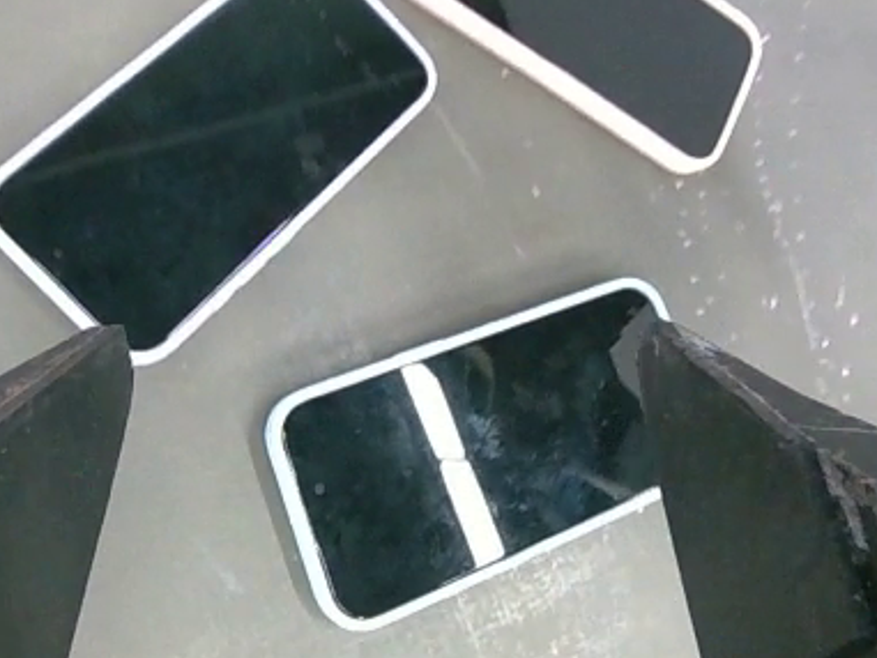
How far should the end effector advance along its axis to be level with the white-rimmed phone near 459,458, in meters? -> Approx. 0.051 meters.
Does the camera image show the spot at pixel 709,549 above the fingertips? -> No.
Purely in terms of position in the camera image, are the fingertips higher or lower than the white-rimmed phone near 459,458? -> Higher.
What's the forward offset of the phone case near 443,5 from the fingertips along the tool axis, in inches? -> Approx. 7.8 inches.
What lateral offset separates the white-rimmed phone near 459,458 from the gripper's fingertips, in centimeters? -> Right: 2.6 centimeters.
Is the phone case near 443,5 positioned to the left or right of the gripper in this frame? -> Right.
